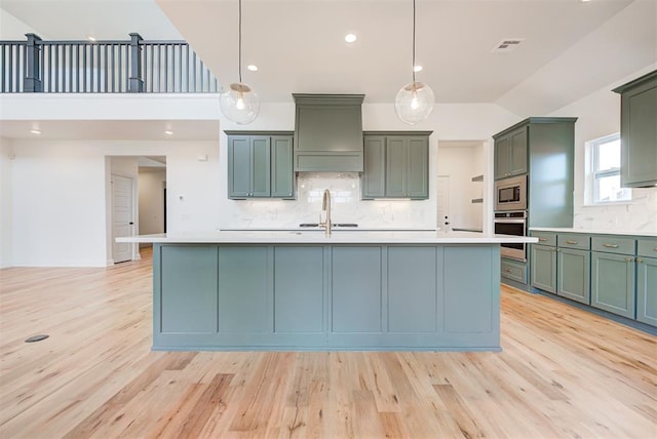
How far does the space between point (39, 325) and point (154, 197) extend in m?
7.80

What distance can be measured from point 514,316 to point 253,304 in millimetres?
2813

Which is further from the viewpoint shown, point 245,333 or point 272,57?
point 272,57

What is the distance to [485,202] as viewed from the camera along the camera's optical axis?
496 cm

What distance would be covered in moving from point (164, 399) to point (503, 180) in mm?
5084

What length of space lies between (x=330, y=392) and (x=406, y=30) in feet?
10.7

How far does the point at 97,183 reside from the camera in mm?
6105

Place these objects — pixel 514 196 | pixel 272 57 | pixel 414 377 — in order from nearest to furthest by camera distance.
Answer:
1. pixel 414 377
2. pixel 272 57
3. pixel 514 196

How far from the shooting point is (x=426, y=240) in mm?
2125

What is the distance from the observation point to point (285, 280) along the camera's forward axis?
2.31m

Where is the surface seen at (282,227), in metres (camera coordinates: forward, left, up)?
(4.70, 0.76, -0.13)

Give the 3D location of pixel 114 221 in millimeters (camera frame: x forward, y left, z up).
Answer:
(6461, 4904, -35)

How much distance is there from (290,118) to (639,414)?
4874 mm

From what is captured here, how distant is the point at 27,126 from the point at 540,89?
856 cm

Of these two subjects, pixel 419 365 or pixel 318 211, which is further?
pixel 318 211

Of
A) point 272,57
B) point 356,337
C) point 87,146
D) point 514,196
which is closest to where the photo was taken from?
point 356,337

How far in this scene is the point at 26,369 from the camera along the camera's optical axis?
80.3 inches

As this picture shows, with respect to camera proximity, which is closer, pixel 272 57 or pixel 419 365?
pixel 419 365

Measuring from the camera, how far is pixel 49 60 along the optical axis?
490 cm

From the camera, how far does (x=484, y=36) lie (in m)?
2.92

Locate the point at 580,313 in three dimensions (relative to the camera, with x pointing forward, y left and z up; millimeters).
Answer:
(3215, -2873, -1071)

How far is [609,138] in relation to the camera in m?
3.59

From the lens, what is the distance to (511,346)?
7.87 feet
